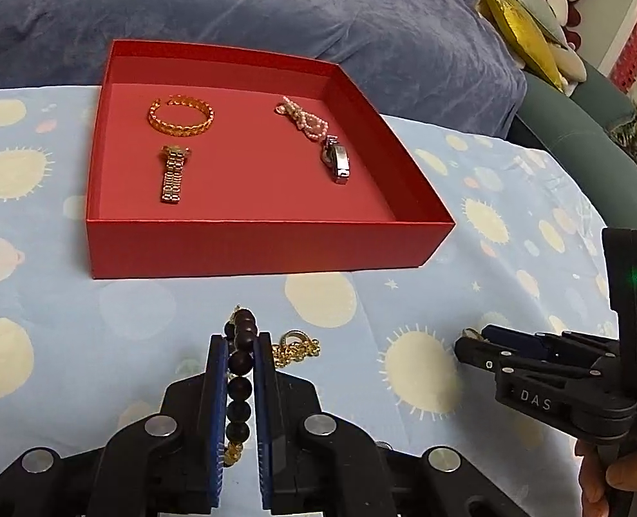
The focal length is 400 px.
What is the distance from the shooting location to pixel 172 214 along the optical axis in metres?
0.254

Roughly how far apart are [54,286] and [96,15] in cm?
67.8

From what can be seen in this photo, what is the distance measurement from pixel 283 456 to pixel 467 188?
1.412 feet

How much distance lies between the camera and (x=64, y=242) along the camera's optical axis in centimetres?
20.6

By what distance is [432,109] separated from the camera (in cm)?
102.0

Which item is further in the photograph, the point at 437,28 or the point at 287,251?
the point at 437,28

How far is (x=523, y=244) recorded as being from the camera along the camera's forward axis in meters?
0.415

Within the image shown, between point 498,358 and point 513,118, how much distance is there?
120.8 cm

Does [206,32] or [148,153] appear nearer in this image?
[148,153]

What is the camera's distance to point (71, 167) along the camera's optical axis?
0.799ft

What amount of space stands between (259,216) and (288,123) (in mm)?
139

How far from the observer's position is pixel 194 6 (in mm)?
654

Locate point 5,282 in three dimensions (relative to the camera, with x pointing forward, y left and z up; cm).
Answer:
(17.3, 17.3, -1.5)

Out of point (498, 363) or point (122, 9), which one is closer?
point (498, 363)

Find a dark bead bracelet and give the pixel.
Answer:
[240, 391]

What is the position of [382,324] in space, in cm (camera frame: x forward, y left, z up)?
(26.3, -4.4, -4.4)

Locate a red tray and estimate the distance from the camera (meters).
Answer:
(268,249), 0.230 meters

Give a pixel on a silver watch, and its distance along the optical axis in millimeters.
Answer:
(339, 162), 336 millimeters

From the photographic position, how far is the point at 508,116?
3.801 ft

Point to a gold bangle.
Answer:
[181, 117]

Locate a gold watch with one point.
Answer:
(172, 175)

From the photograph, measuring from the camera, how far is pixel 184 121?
32.2cm
